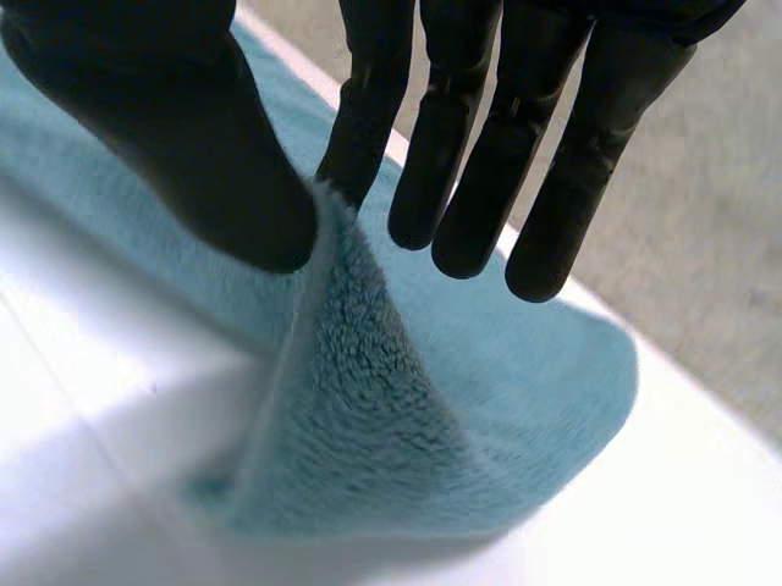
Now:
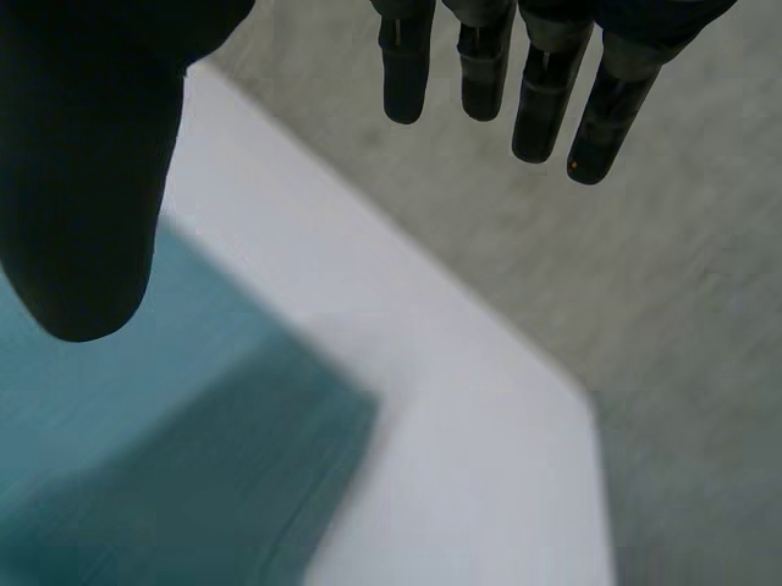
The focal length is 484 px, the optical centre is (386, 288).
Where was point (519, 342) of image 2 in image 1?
[776, 452]
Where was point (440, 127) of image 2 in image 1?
[668, 193]
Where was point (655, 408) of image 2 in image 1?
out of view
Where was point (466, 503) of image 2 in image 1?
out of view
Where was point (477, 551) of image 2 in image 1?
out of view
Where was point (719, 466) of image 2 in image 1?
out of view
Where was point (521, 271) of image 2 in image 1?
[776, 362]
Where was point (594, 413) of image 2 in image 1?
out of view
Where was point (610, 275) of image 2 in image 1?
out of view
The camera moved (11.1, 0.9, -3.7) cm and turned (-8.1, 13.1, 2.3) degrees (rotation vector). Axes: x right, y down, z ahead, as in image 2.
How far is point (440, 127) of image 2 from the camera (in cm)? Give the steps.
In image 1: (668, 193)
Lens distortion: small
With the camera's turn undone = (668, 193) rotated by (8.1, -13.1, -2.3) degrees = (538, 124)
Parallax in x = 538 - 440 = 98 px
Pixels from centre = 538 - 386 = 152 px
Depth = (focal length * move right - pixels from centre * move ahead) / parallax = (484 * 11.1 - 152 * (-3.7)) / 98 = (5372.4 - (-562.4)) / 98 = 5934.8 / 98 = 60.6 cm
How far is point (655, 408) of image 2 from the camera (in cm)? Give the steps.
In image 1: out of view, so can't triangulate
Depth ≈ 61.6 cm
